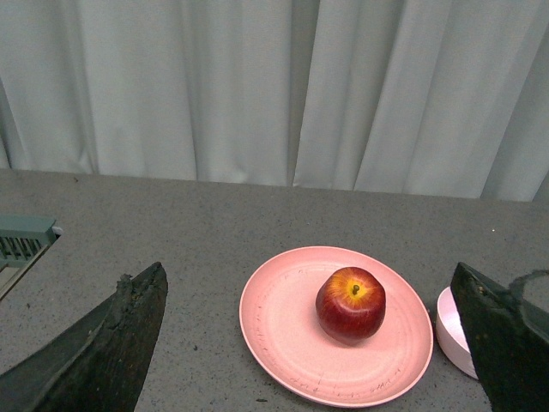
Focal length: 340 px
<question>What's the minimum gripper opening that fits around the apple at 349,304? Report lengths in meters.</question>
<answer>0.08 metres</answer>
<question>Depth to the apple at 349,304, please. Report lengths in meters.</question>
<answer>0.37 metres</answer>
